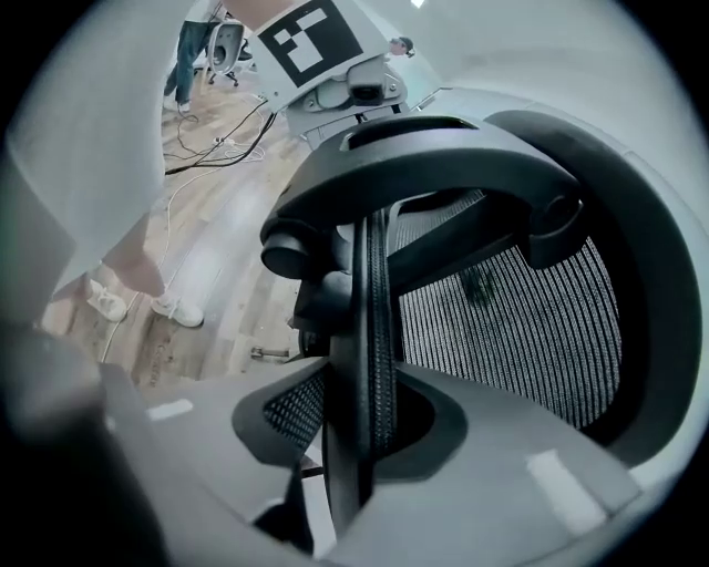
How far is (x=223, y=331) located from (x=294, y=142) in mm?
2482

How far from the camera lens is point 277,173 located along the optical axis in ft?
4.958

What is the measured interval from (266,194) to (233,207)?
1.221 feet

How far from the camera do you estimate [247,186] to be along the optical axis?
121.2 cm

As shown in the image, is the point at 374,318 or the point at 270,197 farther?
the point at 270,197

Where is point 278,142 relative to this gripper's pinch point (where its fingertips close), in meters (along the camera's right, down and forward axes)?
(-0.971, -1.788, 1.559)

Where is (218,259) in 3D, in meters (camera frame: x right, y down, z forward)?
(-0.894, -0.120, 0.910)

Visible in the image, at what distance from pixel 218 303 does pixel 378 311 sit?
112.5 centimetres

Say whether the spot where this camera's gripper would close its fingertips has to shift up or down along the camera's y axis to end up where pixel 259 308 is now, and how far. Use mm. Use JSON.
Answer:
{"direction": "down", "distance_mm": 150}

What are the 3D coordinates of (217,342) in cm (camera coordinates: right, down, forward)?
(-78.8, 37.2, 76.0)

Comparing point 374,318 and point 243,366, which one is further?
point 243,366

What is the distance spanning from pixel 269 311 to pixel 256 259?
0.393 metres

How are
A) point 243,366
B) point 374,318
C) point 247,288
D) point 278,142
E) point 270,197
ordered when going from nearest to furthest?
point 374,318
point 243,366
point 247,288
point 270,197
point 278,142

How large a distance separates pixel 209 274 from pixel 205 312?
244mm

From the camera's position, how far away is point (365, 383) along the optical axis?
77mm

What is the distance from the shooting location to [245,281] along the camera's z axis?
3.277 ft

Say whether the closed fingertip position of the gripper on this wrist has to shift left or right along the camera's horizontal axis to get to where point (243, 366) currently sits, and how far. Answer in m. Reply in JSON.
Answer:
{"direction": "left", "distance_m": 0.660}

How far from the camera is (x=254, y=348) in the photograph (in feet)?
2.946

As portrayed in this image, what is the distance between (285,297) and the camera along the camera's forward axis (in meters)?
1.173

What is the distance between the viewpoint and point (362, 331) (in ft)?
0.292

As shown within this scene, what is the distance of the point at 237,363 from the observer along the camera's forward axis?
797 mm

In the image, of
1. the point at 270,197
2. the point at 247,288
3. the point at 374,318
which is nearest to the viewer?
the point at 374,318

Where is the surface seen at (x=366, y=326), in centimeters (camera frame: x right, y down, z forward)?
(0.6, 2.7, 9.0)

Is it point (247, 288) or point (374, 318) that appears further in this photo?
point (247, 288)

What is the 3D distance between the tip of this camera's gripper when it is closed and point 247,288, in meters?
1.139

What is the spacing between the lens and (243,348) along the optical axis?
2.797 feet

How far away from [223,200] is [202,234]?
346mm
